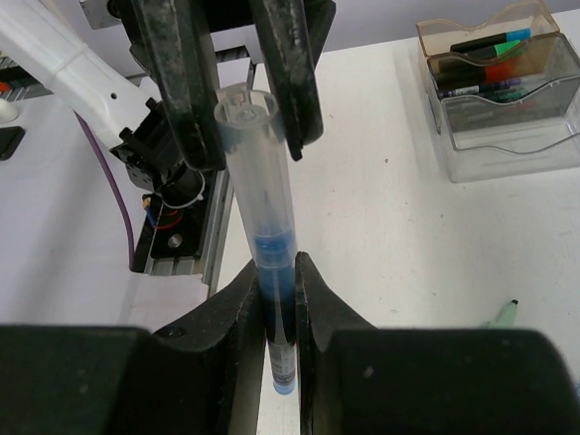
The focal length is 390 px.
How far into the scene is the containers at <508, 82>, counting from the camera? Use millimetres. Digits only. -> 505
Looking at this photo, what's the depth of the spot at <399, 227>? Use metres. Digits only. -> 0.446
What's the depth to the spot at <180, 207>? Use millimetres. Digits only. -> 517
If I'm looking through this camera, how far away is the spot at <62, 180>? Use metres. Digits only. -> 0.660
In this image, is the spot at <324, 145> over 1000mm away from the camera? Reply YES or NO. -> NO.
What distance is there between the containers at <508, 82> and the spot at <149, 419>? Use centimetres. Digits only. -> 59.1
